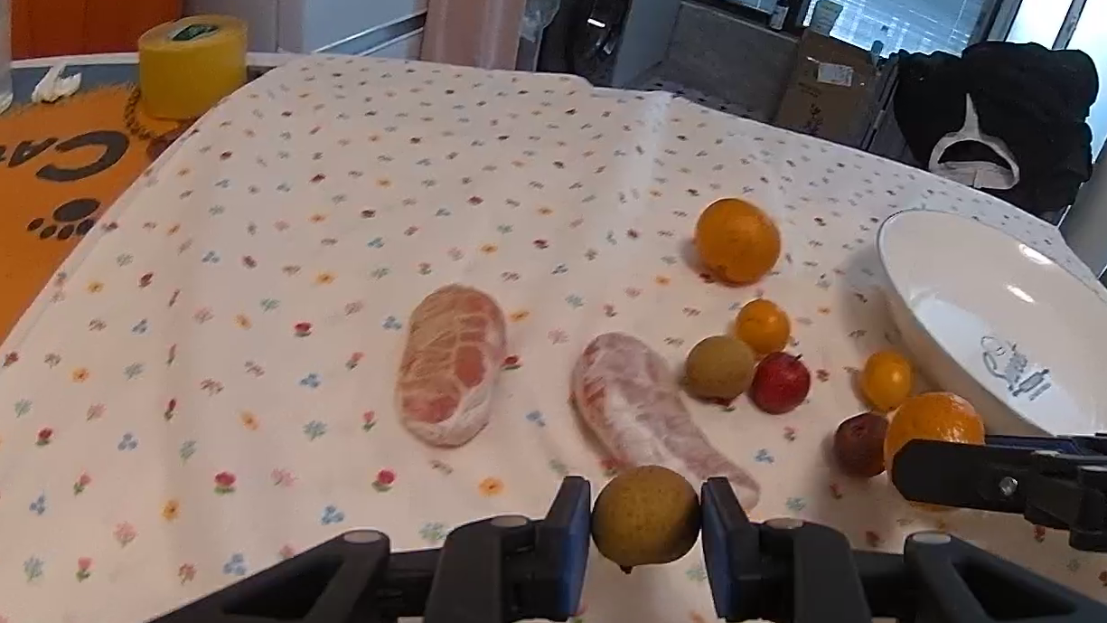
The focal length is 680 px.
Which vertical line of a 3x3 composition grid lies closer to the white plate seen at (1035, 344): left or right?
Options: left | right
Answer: right
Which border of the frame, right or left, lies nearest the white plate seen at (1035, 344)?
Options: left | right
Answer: right
